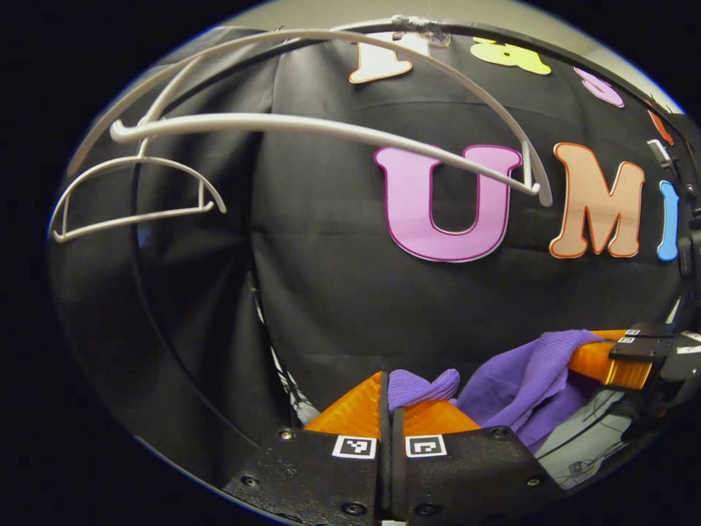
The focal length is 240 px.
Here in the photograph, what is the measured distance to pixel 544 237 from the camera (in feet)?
1.117

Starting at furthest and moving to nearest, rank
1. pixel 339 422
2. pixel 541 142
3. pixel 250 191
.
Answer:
pixel 250 191
pixel 541 142
pixel 339 422

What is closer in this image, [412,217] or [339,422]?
[339,422]

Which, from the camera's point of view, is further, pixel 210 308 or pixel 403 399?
pixel 210 308

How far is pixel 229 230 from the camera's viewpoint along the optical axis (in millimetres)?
483

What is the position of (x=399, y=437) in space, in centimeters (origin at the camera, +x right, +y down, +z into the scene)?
(1.4, 7.4, 6.3)

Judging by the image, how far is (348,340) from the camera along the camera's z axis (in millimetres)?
520

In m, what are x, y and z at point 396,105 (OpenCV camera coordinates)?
(0.080, -0.397, 0.401)

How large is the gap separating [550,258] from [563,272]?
0.053 metres

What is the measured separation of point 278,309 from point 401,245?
353mm

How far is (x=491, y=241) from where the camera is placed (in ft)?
1.301

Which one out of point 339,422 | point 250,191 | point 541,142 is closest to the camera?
point 339,422

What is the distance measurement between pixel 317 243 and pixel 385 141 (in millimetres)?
442

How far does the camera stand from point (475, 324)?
1.414ft

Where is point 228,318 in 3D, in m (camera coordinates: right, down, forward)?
(-0.289, 0.141, 0.477)

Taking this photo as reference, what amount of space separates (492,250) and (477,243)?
3.5 cm

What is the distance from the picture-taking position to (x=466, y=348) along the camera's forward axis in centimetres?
44.0

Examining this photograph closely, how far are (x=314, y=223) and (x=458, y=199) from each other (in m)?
0.317

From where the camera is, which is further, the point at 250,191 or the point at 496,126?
the point at 250,191

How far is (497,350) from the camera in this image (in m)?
0.415

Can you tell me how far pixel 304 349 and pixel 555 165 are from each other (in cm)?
74.7

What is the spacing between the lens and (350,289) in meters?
0.516

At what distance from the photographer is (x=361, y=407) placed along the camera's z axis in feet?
0.296
